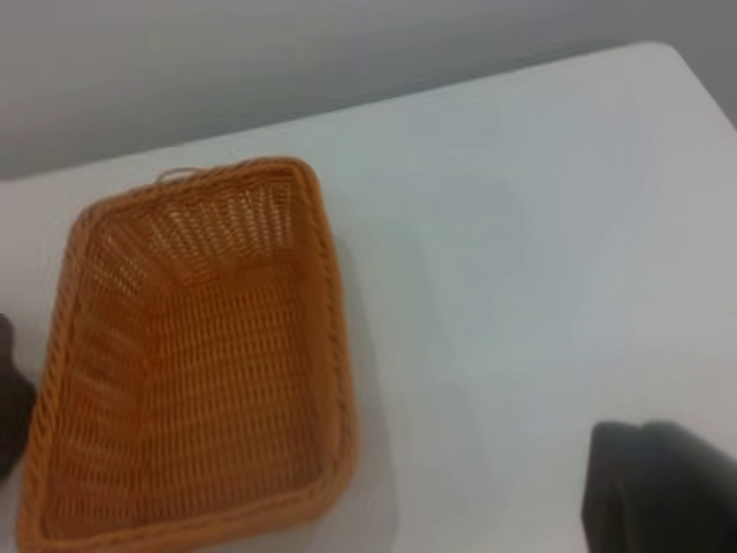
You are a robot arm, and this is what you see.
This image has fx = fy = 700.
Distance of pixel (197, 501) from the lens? ~504 mm.
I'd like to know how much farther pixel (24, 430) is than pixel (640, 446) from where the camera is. ~450 mm.
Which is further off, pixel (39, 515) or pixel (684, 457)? Pixel (39, 515).
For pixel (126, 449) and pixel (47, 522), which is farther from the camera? Pixel (126, 449).
